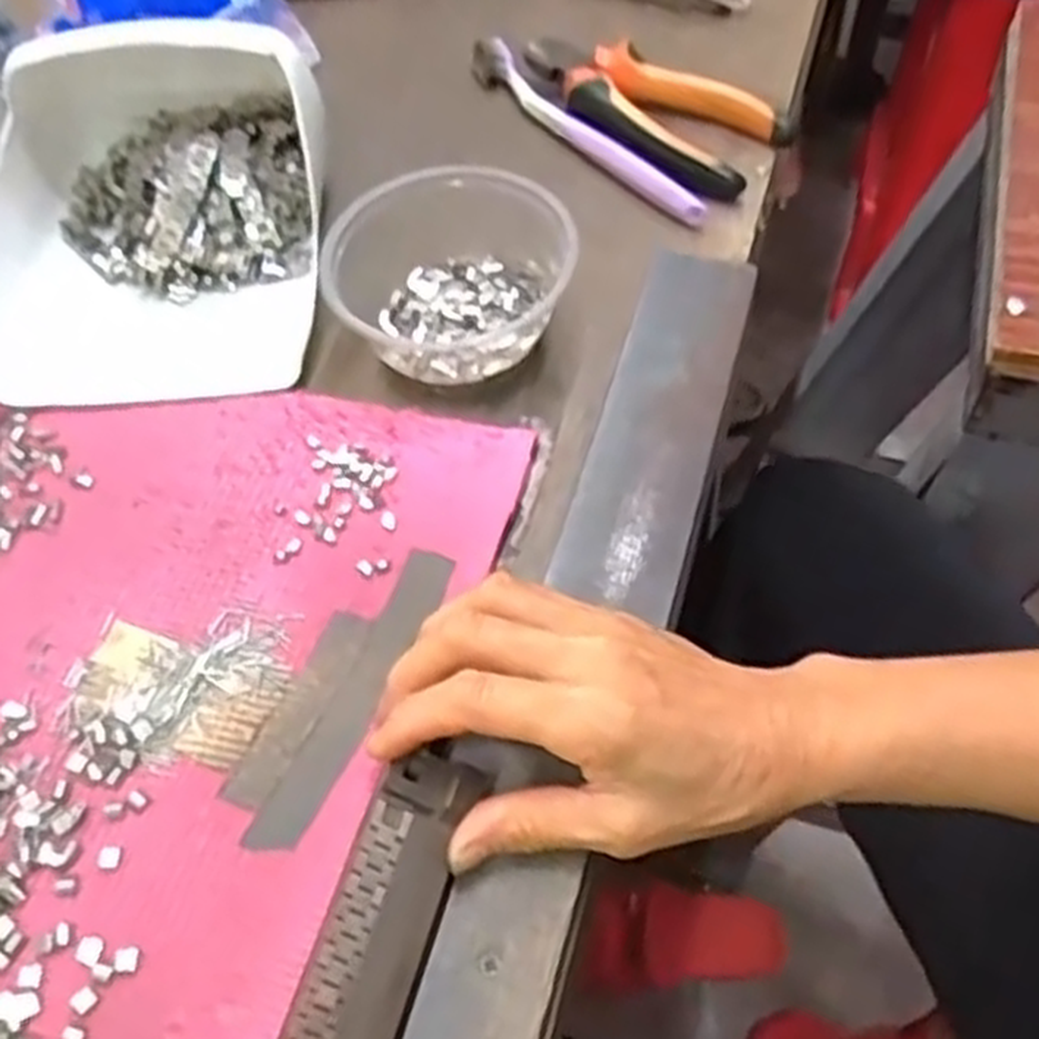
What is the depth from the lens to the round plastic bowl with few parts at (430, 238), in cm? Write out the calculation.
Opposite edges: (318, 265), (575, 265)
Actual size across the view ≈ 11.3 cm
Size in the image = 575 − 318 = 257 px
Focal length ≈ 1060 px
Depth = focal length × actual size ÷ size in the image = 1060 × 11.3 ÷ 257 = 46.6 cm
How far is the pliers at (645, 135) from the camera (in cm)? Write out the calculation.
Opposite edges: (527, 41), (744, 187)
Actual size across the view ≈ 13.6 cm
Size in the image = √((744 − 527)² + (187 − 41)²) = 262 px
Depth = focal length × actual size ÷ size in the image = 1060 × 13.6 ÷ 262 = 55.0 cm
